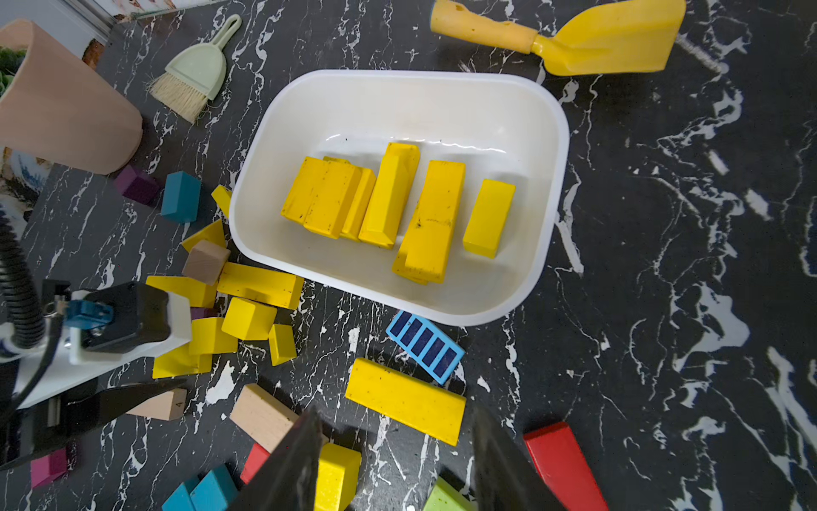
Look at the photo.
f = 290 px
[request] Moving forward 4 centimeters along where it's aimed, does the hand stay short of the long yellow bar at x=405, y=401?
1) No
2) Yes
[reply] 2) Yes
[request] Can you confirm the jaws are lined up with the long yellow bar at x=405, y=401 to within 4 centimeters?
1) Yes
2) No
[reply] 2) No
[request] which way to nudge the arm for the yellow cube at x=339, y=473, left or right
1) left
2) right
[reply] 1) left
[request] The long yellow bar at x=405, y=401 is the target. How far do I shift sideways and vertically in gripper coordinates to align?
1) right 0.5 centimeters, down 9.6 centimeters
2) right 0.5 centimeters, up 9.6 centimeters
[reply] 1) right 0.5 centimeters, down 9.6 centimeters
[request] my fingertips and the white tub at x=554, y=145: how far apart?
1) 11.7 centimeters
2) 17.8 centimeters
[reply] 2) 17.8 centimeters
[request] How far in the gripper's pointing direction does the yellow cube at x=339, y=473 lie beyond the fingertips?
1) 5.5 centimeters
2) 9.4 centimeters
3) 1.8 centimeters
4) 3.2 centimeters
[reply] 1) 5.5 centimeters
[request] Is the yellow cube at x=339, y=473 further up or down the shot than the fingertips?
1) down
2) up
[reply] 1) down
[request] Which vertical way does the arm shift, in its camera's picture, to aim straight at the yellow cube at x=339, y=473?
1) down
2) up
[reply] 1) down
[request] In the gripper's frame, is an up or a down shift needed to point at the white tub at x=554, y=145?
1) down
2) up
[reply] 2) up
